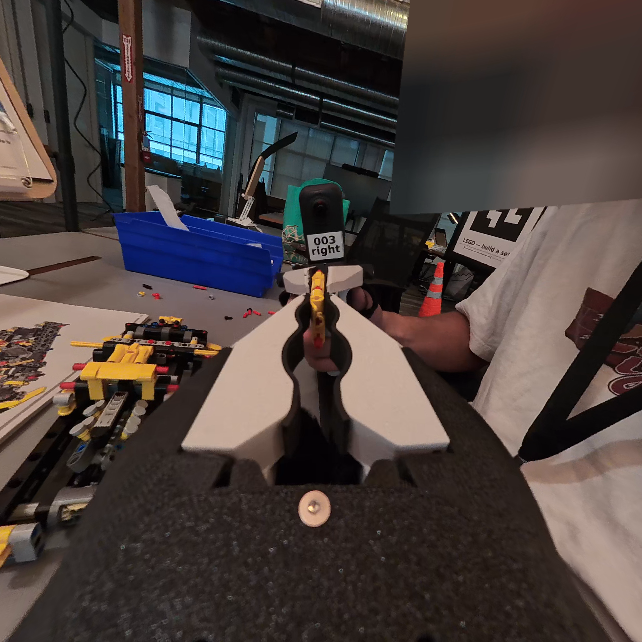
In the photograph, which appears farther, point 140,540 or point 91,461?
point 91,461

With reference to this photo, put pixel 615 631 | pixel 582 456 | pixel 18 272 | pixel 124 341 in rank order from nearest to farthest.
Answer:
pixel 615 631 → pixel 582 456 → pixel 124 341 → pixel 18 272

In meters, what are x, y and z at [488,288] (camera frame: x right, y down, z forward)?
(0.241, -0.047, 0.387)

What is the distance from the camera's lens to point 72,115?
4.018 m

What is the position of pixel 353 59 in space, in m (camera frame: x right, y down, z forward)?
(0.487, -3.952, 4.063)

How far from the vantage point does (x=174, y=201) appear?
498.3 centimetres

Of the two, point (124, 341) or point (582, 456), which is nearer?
point (582, 456)

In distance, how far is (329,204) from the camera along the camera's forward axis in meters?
0.279

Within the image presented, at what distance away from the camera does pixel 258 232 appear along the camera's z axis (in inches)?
26.86

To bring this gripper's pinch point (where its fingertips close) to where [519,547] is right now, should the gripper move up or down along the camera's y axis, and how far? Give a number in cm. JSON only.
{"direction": "down", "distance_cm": 5.5}

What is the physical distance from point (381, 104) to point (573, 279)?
18.675ft

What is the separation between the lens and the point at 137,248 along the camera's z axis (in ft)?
1.638

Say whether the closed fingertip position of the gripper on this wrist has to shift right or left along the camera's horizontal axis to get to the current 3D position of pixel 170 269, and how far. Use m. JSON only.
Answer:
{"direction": "left", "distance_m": 0.291}

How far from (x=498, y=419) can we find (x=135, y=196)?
4890 mm

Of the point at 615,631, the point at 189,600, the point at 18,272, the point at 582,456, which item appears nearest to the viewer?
the point at 189,600

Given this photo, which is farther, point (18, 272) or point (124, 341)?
point (18, 272)

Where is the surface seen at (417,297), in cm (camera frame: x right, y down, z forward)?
(150.0, -37.0, 417.3)

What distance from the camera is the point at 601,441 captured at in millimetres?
205

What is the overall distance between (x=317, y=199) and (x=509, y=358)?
26.1cm

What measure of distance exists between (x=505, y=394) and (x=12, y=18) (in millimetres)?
5826

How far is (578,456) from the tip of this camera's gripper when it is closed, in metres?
0.245

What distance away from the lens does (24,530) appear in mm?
129

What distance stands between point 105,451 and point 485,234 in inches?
32.79

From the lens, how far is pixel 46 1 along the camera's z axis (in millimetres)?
513

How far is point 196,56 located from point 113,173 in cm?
241.6

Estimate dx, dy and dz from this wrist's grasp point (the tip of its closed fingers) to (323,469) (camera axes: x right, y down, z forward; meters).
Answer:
(0.002, 0.135, 0.066)

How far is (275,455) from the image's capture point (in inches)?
2.81
